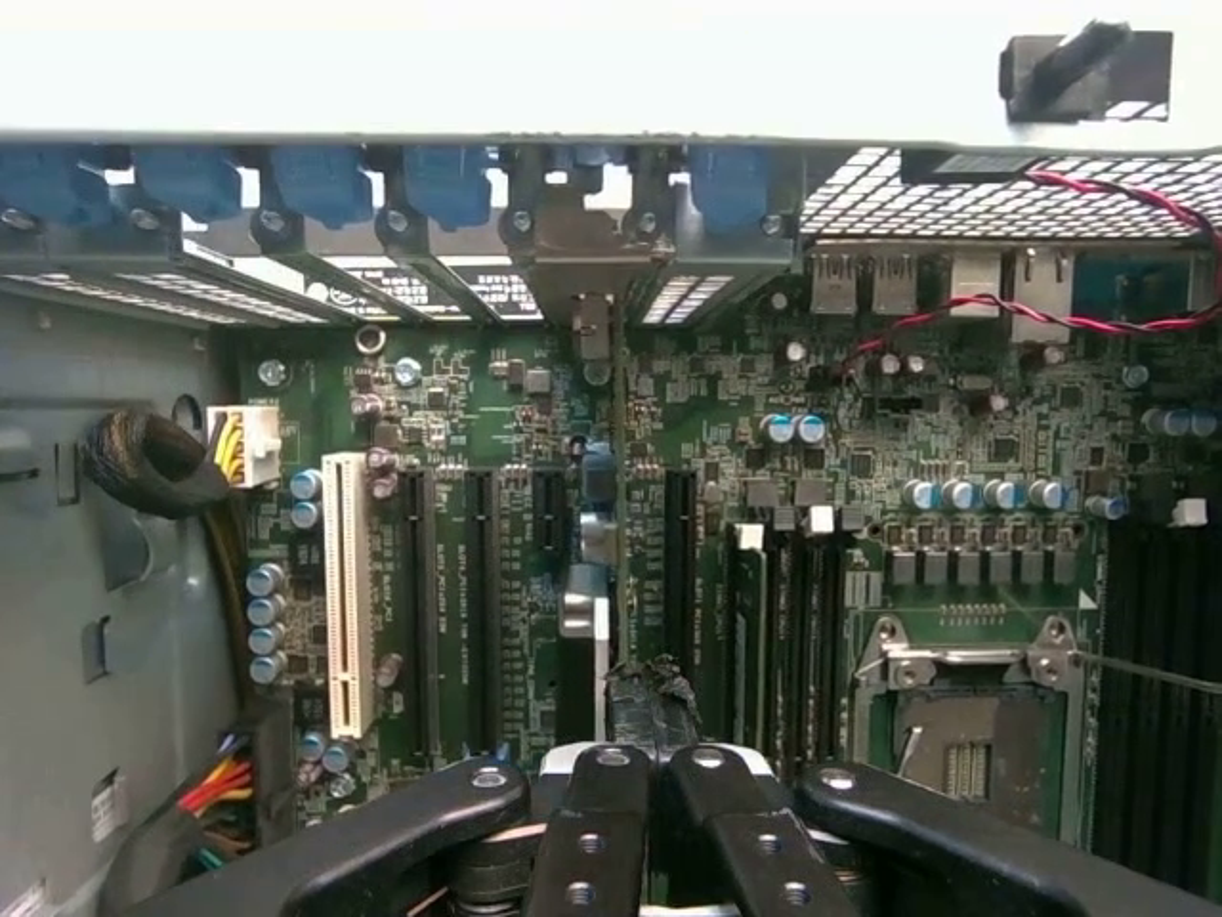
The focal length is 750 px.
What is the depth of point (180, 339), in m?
0.210
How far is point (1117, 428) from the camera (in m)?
0.238
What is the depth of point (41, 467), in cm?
15.8
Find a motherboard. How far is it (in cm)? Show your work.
Position in the image: (846, 539)
Endpoints: (251, 533), (1106, 556)
Apparent size = sqrt((1106 - 251)**2 + (556 - 533)**2) = 855 px
Real size ~ 27.3 cm
Distance from the camera = focal length * real size / apparent size = 750 * 27.3 / 855 = 23.9 cm
